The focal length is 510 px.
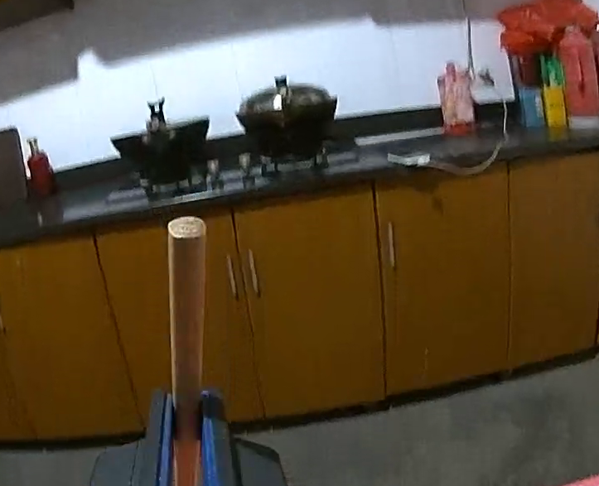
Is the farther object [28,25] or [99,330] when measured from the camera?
[28,25]

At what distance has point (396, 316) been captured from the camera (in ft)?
4.736

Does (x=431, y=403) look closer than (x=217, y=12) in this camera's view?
Yes

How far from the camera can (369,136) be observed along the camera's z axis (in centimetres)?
185.2

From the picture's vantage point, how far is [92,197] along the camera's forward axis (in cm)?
149.9

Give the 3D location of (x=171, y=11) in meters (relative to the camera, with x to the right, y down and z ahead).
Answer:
(-0.423, -0.847, 1.677)

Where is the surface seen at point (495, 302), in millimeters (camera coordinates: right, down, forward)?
(600, 168, 1467)

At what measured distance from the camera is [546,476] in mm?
1146

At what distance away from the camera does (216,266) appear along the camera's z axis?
4.403 feet

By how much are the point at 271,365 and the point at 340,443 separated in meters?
0.314

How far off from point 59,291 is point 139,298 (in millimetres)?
233

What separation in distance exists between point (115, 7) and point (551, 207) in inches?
63.33

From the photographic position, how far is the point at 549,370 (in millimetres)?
1607

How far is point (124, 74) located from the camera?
1.710 metres

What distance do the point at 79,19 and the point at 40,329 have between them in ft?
3.751

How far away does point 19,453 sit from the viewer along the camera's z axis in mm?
1432

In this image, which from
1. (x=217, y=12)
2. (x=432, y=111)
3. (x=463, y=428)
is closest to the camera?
(x=463, y=428)

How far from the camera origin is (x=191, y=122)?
1.439 m

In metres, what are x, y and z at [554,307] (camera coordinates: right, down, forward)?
(0.836, 0.188, 1.500)

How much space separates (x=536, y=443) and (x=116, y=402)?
1258mm

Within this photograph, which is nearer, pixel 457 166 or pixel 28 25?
pixel 457 166

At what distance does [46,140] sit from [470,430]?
1765mm

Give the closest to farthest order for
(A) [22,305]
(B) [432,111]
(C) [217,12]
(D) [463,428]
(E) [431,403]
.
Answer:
(A) [22,305], (D) [463,428], (E) [431,403], (C) [217,12], (B) [432,111]
